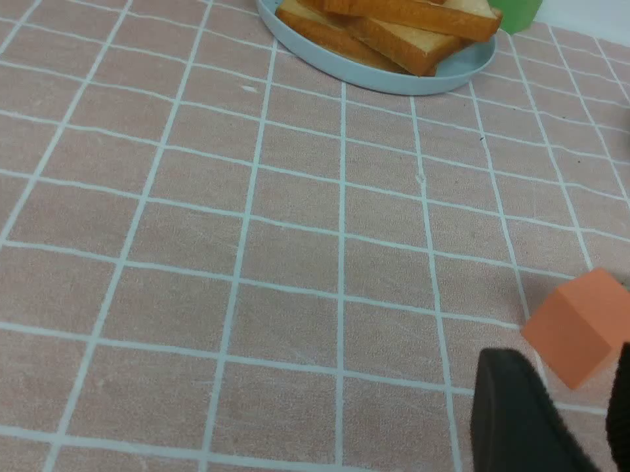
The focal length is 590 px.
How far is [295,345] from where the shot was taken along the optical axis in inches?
9.98

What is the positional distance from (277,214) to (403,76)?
158 mm

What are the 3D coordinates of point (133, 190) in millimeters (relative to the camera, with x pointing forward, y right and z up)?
(297, -89, 22)

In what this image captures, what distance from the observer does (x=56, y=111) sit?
32.4 cm

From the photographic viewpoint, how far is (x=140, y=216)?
0.286m

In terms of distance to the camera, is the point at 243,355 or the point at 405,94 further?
the point at 405,94

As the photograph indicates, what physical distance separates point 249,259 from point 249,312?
0.102 feet

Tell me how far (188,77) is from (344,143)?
0.106 m

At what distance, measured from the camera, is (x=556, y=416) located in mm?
92

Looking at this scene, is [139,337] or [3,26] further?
[3,26]

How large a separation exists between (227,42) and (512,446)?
38.0 cm

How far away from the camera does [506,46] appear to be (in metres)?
0.523

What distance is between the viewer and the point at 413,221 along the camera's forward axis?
33.1 centimetres

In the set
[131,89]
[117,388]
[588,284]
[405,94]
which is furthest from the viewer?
[405,94]

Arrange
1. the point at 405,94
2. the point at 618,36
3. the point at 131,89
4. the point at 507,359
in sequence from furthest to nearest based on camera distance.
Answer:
the point at 618,36 → the point at 405,94 → the point at 131,89 → the point at 507,359

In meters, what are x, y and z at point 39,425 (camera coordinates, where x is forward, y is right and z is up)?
(0.207, -0.094, -0.065)

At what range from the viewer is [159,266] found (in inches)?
10.51

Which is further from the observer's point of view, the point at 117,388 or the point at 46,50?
the point at 46,50

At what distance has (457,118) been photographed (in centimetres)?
42.2

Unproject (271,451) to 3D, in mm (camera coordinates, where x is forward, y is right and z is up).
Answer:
(218, -16, -79)

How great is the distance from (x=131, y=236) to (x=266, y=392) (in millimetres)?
98

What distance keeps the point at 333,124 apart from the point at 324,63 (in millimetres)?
55

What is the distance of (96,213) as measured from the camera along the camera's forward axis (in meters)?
0.281
